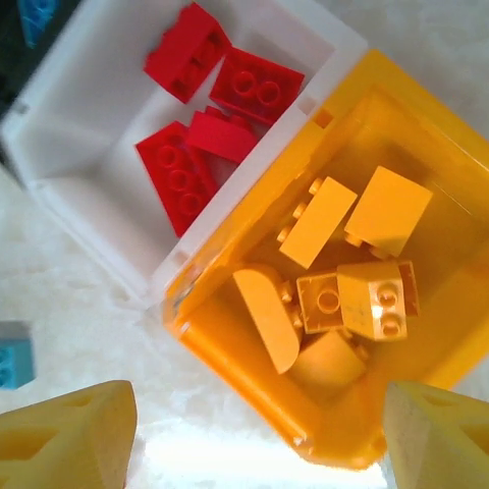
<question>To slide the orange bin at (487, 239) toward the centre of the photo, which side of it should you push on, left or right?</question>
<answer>Right</answer>
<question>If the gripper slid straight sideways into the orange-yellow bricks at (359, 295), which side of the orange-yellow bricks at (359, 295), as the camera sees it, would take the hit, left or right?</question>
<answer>Left</answer>
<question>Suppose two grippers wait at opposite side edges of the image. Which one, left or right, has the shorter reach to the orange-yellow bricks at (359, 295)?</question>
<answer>Right</answer>
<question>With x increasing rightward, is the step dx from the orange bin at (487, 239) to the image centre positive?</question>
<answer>No</answer>
